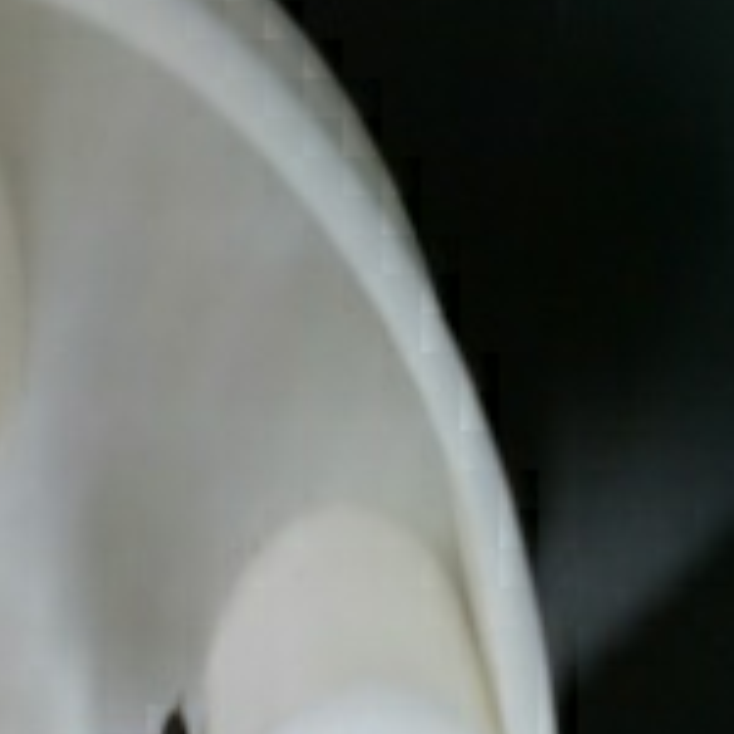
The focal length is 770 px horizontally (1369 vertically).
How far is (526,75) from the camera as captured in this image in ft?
0.286

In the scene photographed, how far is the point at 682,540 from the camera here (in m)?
0.099

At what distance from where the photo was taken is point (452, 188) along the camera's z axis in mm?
89

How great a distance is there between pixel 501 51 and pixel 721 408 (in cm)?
3.7

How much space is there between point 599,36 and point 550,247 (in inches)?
0.54

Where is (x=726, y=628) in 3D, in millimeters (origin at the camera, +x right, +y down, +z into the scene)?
(46, 19, 102)

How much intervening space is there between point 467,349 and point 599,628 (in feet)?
0.091

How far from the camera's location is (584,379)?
94mm

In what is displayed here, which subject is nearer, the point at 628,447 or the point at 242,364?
the point at 242,364

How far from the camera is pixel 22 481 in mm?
81

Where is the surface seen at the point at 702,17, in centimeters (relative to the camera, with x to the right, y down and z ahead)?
(3.6, -2.1, 8.8)

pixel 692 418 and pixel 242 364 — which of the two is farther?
pixel 692 418

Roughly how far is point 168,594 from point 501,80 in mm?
48

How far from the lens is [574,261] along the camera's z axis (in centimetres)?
9.2

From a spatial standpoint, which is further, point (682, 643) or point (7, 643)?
point (682, 643)

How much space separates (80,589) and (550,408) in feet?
0.182

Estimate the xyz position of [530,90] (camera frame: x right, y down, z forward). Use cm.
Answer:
(1.8, -1.7, 8.8)

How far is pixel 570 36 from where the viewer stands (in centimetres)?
8.7

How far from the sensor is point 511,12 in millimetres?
86

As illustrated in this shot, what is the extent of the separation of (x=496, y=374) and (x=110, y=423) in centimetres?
4.5

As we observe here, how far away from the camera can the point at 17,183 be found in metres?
0.071
